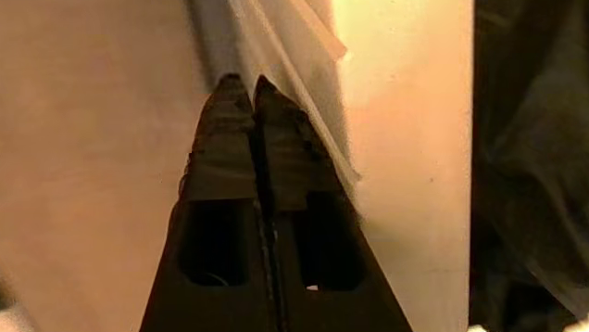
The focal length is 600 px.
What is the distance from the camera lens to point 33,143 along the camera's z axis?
1.746ft

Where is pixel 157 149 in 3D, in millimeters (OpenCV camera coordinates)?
(-135, -16, 575)

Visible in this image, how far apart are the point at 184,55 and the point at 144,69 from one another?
39mm

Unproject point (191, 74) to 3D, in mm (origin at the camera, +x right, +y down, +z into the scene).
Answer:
(-96, -84, 540)

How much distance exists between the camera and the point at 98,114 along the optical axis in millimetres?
535

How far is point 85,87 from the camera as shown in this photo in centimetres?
51.6

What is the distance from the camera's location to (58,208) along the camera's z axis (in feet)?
1.906

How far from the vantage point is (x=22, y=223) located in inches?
22.78

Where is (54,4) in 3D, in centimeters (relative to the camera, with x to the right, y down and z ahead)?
(-20.1, -13.5, 46.7)

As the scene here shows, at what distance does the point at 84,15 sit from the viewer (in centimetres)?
47.9

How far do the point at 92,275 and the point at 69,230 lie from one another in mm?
70

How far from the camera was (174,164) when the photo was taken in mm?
589

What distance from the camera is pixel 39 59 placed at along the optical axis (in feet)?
1.603

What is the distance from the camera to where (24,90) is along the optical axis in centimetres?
50.1
